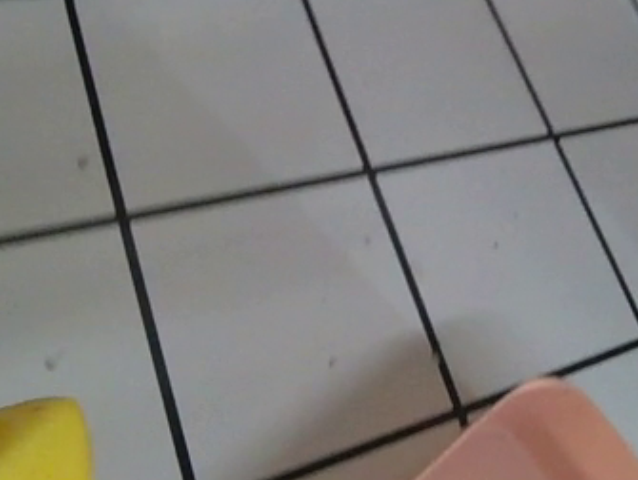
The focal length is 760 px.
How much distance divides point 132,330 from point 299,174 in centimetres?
8.8

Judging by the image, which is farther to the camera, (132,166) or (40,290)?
(132,166)

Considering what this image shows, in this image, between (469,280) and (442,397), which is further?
(469,280)

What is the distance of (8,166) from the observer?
26.6 centimetres

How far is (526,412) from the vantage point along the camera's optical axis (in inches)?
10.63

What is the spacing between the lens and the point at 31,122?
274 mm

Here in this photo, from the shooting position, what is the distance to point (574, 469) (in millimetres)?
270

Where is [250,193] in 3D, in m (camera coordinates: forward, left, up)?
(0.290, 0.026, 0.018)

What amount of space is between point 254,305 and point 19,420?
187mm

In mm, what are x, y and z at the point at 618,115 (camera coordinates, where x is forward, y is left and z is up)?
(366, -151, 63)

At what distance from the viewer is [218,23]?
0.313 meters

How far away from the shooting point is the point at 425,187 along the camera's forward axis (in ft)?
1.034

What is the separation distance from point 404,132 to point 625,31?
0.163 meters

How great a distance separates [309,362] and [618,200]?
0.563 feet

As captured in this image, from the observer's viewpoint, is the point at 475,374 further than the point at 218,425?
Yes

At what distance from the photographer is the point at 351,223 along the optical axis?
0.298m

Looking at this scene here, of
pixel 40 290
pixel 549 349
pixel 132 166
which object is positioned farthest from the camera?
pixel 549 349

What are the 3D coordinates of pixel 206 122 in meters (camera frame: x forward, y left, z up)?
(0.295, 0.044, 0.046)

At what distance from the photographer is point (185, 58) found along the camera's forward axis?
0.302m

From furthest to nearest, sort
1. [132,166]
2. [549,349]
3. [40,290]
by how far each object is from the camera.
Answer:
[549,349] > [132,166] > [40,290]

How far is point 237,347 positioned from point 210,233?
0.140 feet

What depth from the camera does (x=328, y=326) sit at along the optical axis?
11.04 inches

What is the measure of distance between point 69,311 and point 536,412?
0.534 feet
